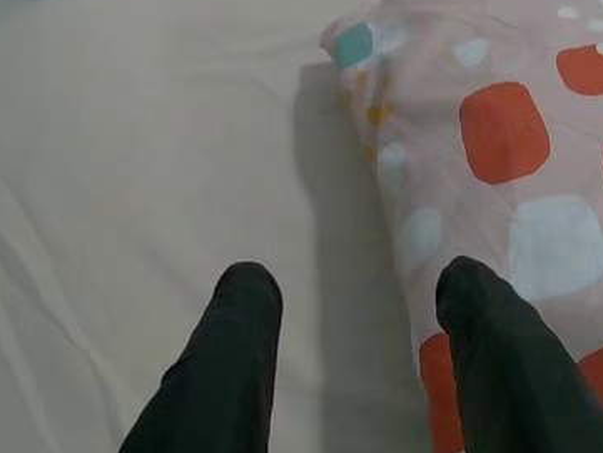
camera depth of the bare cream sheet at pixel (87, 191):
21.3 in
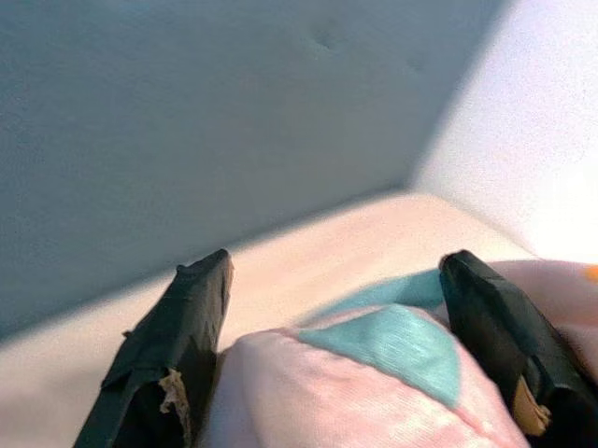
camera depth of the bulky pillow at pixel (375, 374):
2.5 in
